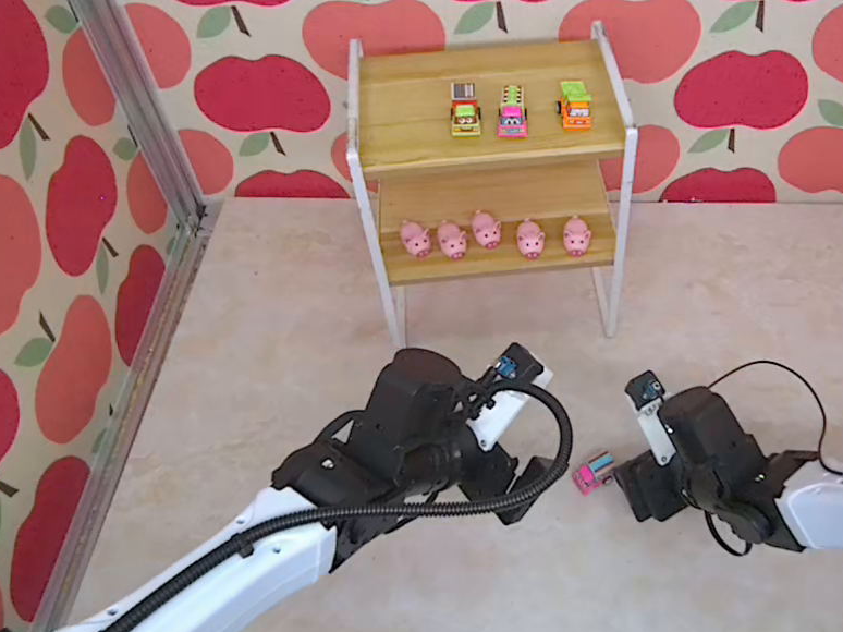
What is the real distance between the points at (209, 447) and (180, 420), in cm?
6.8
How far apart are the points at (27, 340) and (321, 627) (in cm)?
44.9
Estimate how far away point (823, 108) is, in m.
1.148
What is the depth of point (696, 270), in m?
1.159
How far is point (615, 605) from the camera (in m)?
0.859
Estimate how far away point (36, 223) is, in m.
0.901
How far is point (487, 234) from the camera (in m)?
0.956
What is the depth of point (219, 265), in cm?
117.1
